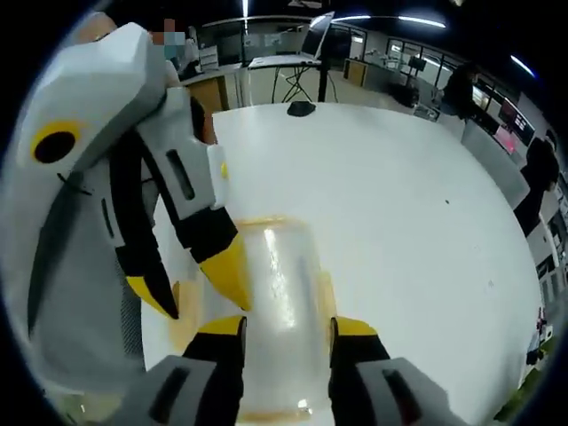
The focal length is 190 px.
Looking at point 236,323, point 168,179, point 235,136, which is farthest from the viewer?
point 235,136

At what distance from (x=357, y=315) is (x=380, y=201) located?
194mm

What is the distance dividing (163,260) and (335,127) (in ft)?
1.599

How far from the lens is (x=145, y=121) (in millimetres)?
61

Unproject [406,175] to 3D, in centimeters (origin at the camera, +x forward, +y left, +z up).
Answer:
(33.8, -26.6, 11.2)

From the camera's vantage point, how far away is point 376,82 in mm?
2993

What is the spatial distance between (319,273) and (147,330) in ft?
0.800

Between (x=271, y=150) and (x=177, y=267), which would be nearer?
(x=177, y=267)

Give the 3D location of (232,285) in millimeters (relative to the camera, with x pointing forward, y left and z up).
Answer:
(99, 30, -33)

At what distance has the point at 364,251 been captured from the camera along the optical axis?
240 mm

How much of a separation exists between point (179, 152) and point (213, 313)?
188 mm

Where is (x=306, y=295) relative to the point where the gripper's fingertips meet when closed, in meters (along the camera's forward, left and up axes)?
(0.081, -0.014, -0.025)

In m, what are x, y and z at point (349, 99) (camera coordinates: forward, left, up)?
(2.443, -1.064, 2.094)

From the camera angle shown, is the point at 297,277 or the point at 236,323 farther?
the point at 297,277

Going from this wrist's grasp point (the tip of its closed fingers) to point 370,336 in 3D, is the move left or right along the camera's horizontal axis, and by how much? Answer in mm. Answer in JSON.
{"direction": "right", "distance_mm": 32}

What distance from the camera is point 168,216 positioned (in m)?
0.270

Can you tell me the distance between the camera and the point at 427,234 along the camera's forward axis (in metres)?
0.254

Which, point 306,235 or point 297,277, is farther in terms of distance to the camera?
point 306,235

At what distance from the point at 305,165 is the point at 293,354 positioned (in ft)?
1.001

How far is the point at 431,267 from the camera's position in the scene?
0.726 feet

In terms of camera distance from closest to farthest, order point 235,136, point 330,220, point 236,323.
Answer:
point 236,323
point 330,220
point 235,136

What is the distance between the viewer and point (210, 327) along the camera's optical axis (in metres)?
0.085

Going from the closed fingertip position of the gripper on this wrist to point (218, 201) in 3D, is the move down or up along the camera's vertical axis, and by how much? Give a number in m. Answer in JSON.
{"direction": "up", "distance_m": 0.067}

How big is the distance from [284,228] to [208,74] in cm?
157.0

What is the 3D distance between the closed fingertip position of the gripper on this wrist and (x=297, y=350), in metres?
0.092

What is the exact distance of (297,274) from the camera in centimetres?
22.3

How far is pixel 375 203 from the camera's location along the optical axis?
28.8 centimetres
